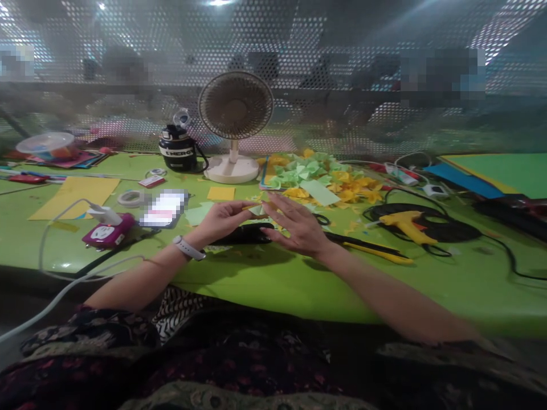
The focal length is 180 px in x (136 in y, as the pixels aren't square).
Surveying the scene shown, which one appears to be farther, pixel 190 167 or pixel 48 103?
pixel 48 103

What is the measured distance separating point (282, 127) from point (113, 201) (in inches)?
39.33

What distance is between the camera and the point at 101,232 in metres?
0.284

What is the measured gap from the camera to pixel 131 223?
34.3 cm

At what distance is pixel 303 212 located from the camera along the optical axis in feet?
1.037

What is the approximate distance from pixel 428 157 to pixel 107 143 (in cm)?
121.3

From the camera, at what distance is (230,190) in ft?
1.701

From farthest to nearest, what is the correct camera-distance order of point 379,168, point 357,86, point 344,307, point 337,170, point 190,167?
point 357,86 → point 379,168 → point 337,170 → point 190,167 → point 344,307

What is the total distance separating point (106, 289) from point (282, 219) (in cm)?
29.3

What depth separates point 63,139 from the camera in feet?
1.484

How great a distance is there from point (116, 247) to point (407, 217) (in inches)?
25.62

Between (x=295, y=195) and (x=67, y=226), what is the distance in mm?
499

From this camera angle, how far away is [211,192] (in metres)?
0.498

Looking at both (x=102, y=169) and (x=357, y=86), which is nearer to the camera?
(x=102, y=169)

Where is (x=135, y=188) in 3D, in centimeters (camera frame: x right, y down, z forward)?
(-40.4, -6.8, 44.6)

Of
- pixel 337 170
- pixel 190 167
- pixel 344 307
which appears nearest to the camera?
pixel 344 307

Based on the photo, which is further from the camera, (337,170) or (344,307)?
(337,170)

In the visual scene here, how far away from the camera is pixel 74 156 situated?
49.7cm

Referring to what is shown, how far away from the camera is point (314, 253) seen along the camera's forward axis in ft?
1.019

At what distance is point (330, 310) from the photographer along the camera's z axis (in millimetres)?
300

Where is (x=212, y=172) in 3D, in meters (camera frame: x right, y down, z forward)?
(-0.191, -0.139, 0.534)

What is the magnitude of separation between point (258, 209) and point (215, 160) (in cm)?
39.5

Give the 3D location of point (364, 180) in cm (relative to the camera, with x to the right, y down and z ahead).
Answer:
(26.7, -9.8, 63.6)
